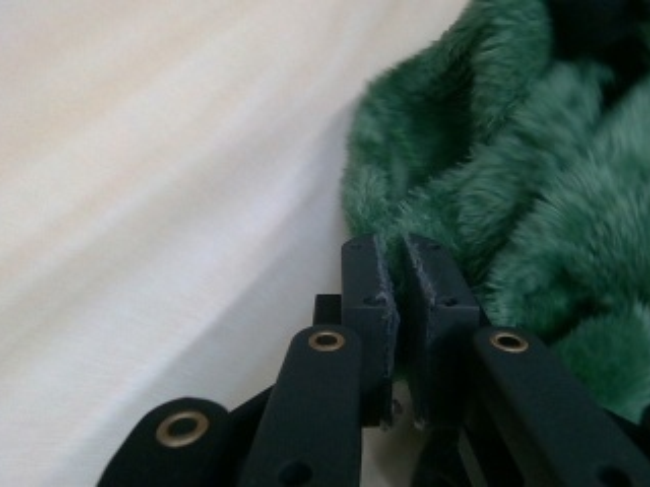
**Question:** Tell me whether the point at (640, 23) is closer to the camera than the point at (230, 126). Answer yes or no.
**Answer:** Yes

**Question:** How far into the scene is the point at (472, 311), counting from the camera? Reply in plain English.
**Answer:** The z-distance from the camera to the point at (472, 311) is 77 mm.

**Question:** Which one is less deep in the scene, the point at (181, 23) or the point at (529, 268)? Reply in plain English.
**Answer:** Of the two, the point at (181, 23) and the point at (529, 268), the one nearest the camera is the point at (529, 268).

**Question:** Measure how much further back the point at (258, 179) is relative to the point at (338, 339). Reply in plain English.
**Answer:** The point at (258, 179) sits deeper in the scene than the point at (338, 339), by 94 mm.

